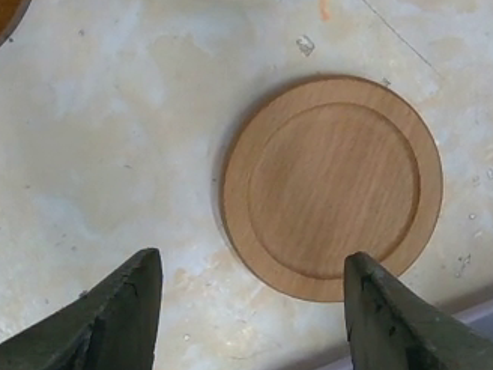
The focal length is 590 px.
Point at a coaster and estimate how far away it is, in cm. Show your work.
Pixel: (334, 169)
Endpoints: (227, 233), (433, 141)
Size in pixels = sqrt((433 - 227)^2 + (233 - 141)^2) = 226 px
Real size: about 8.8 cm
Depth = focal length * real size / size in pixels = 590 * 8.8 / 226 = 23.0 cm
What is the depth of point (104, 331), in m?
0.096
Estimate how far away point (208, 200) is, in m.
0.229
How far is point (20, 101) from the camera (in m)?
0.212
